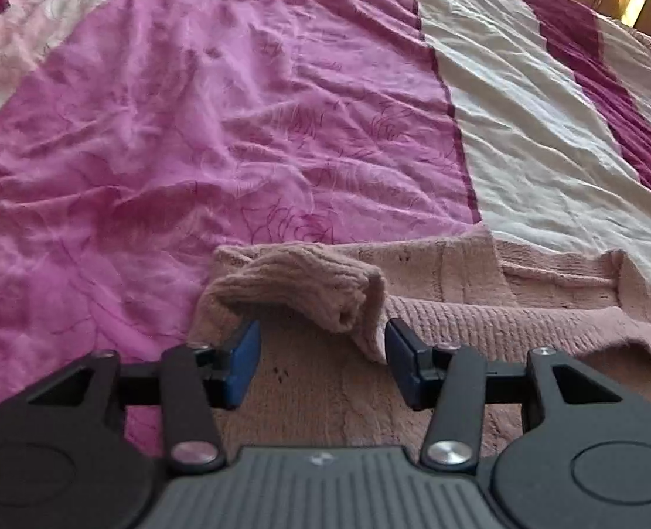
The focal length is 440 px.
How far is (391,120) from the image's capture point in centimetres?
38.0

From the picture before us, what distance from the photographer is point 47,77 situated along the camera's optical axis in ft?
1.011

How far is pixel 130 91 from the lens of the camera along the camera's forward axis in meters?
0.316

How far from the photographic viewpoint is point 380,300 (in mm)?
195

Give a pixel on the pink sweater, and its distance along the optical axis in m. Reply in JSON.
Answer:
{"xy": [521, 281], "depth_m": 0.289}

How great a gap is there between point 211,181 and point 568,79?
621 mm

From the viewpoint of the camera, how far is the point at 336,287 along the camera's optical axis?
19.2 centimetres

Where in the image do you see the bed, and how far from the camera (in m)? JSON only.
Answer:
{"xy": [197, 123], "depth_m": 0.284}

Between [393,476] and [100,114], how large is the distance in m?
0.333

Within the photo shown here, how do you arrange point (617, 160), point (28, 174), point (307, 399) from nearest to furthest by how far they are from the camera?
point (307, 399), point (28, 174), point (617, 160)

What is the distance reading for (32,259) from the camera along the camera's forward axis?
0.206m

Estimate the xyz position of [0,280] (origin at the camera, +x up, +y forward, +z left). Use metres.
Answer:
(-0.014, 0.192, 0.178)

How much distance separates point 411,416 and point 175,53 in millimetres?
361

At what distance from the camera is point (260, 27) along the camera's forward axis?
0.438m

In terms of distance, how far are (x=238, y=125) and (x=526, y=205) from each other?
0.257 m

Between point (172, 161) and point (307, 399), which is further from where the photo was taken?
point (172, 161)

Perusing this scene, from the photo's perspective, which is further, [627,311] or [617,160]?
[617,160]

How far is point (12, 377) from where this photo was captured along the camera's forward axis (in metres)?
0.165

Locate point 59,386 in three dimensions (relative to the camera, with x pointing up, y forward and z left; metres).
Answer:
(-0.028, 0.079, 0.057)
